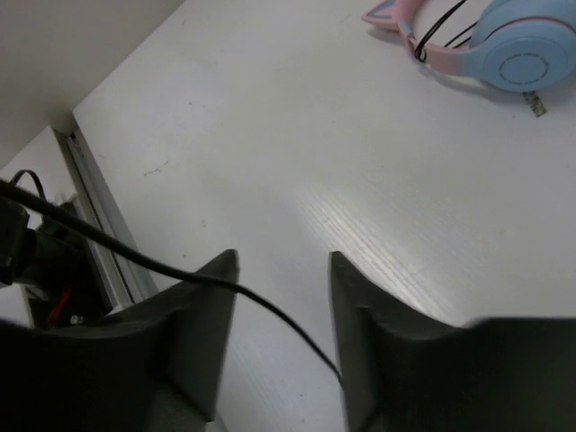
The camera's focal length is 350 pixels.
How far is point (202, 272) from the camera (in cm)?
11.6
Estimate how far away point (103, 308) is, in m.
0.394
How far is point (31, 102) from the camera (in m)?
0.558
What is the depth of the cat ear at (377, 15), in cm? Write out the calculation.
Real size ≈ 3.4 cm
Endpoints: (364, 15), (394, 15)
Size in the image = 394 − 364 = 30 px
Depth = focal length × real size / size in the image = 350 × 3.4 / 30 = 39.7 cm
